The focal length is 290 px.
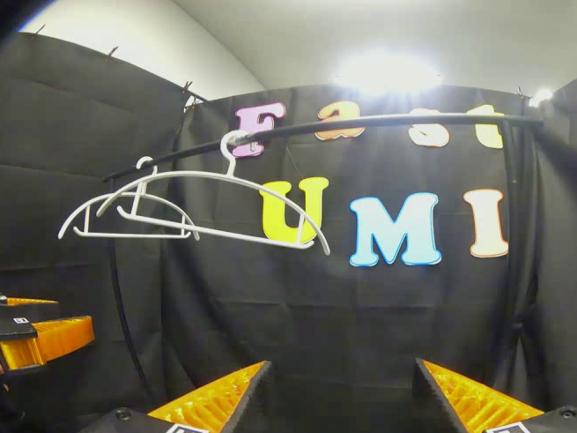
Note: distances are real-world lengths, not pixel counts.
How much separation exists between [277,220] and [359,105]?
705mm

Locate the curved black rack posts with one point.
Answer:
(117, 310)

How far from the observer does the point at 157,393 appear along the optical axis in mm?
963

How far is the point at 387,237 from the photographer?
0.987m

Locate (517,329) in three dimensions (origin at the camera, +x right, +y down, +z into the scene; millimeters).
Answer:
(817, 454, 693)

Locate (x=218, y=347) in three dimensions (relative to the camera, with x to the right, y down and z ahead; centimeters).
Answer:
(-33.0, 62.9, 108.5)

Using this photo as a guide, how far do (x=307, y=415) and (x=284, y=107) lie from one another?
1.594 m

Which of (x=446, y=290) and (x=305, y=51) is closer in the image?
(x=446, y=290)

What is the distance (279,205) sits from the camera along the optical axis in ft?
3.786

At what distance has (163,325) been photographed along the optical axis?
1.180m

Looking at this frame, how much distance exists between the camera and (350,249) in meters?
1.020

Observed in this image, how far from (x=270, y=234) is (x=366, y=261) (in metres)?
0.398

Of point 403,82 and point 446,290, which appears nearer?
point 446,290

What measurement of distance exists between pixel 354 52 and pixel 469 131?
1.856 meters

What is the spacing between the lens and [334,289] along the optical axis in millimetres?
998

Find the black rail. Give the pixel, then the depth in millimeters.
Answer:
[395,120], 340 millimeters

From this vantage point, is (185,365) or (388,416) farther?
(185,365)

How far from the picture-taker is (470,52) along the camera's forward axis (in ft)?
5.754

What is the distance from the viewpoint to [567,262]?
544 millimetres
